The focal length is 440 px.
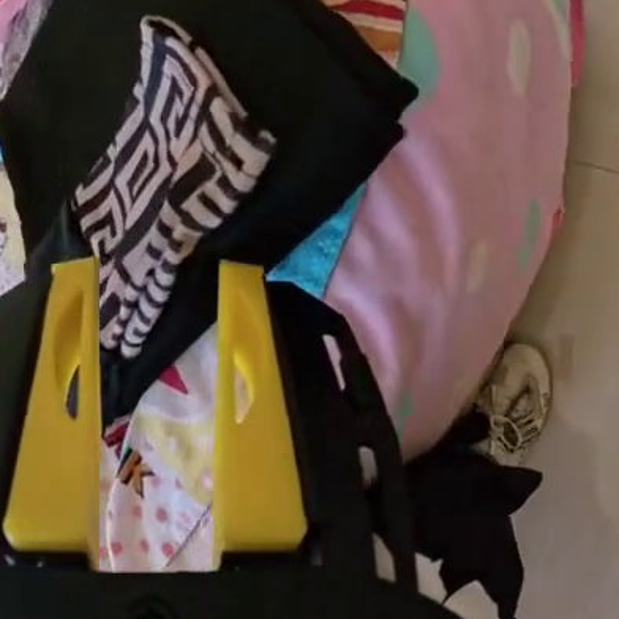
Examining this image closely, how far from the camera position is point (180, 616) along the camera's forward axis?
0.046 metres

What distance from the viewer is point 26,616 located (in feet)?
0.126

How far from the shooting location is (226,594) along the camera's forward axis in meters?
0.050

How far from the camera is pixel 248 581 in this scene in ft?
0.171

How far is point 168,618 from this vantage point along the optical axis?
45 mm
